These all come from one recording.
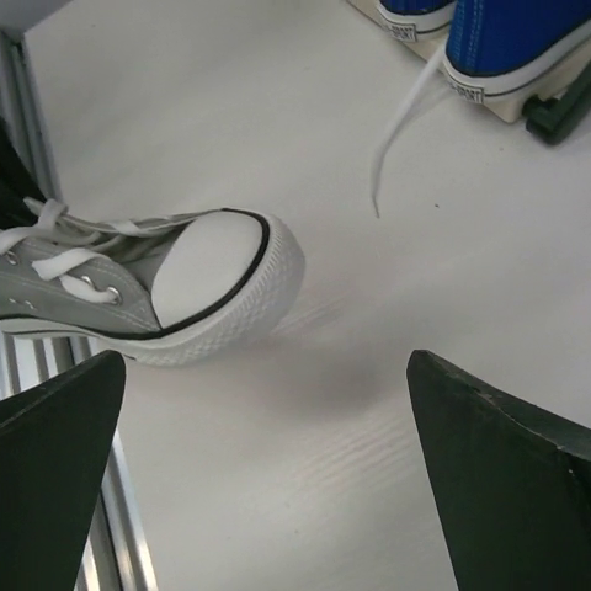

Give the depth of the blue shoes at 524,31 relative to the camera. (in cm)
29.5 centimeters.
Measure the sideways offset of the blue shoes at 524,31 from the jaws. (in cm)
Right: 15.7 centimeters.
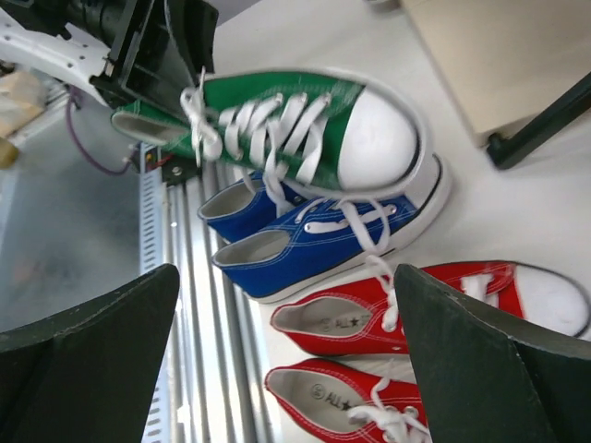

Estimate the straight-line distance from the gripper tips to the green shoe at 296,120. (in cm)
13.4 centimeters.
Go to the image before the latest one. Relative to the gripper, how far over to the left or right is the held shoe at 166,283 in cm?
Left: 4.4 centimeters.
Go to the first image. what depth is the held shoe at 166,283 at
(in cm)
21.2 centimeters.
